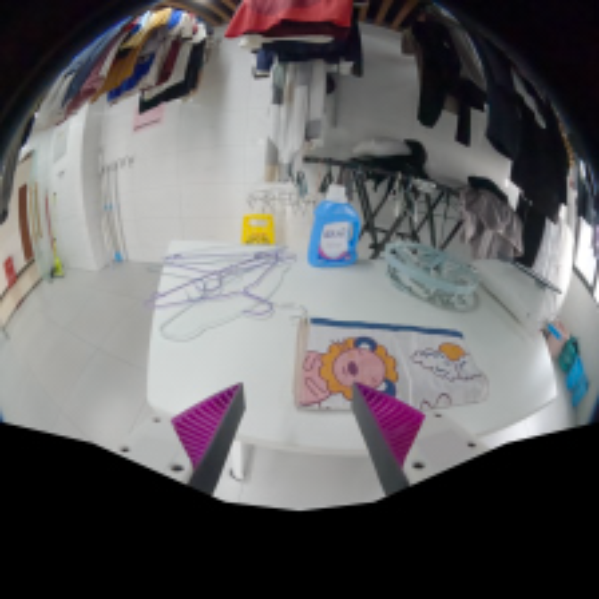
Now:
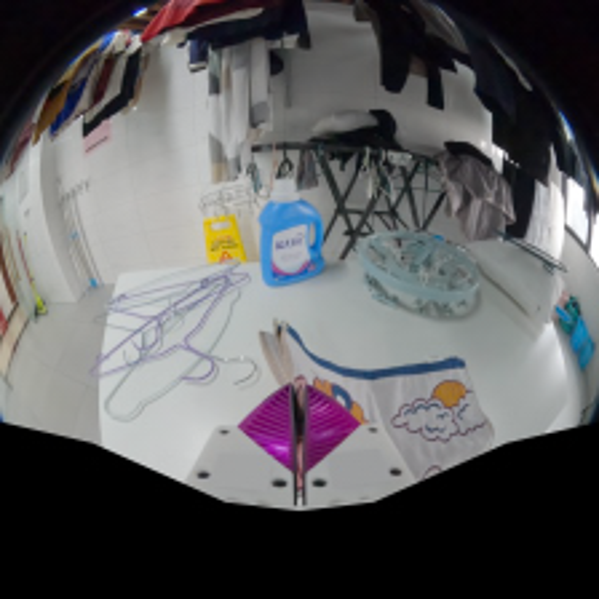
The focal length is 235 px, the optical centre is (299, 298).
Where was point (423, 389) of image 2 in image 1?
[432, 343]
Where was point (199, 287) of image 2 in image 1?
[253, 258]
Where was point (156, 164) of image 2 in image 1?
[204, 156]
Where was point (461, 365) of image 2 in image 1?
[460, 335]
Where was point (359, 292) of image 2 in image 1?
[383, 281]
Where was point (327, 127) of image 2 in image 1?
[366, 150]
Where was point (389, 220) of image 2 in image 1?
[409, 242]
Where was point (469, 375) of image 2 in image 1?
[466, 344]
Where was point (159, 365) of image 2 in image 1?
[220, 303]
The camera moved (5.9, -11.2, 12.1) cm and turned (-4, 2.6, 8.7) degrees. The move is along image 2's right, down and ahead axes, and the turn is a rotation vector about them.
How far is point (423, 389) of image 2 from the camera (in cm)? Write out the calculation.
Same point in image 1: (432, 343)
Lens distortion: too large to triangulate
Depth by eye ~ 29.2 cm
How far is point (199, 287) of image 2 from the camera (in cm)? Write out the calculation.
Same point in image 1: (253, 258)
Lens distortion: too large to triangulate
Depth by eye ~ 53.2 cm
